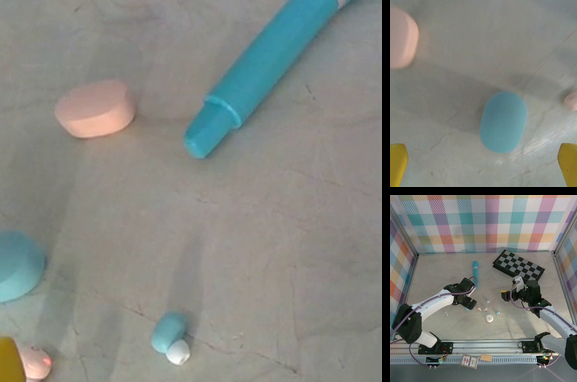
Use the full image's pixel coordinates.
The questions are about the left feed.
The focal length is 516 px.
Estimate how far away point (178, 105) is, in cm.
39.9
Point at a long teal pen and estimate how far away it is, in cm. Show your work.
Location: (281, 41)
Edges: (263, 29), (298, 60)
Span in pixels = √((298 − 263)² + (60 − 29)²) = 47 px
Physical span ≈ 3.3 cm
Distance = focal length × physical span ÷ span in pixels = 516 × 3.3 ÷ 47 = 36.2 cm
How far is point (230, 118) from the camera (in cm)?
35.0
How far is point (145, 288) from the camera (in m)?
0.305
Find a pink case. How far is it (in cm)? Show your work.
Location: (96, 108)
Edges: (56, 119), (132, 101)
Span in pixels = √((132 − 56)² + (119 − 101)²) = 78 px
Physical span ≈ 5.9 cm
Distance = focal length × physical span ÷ span in pixels = 516 × 5.9 ÷ 78 = 39.0 cm
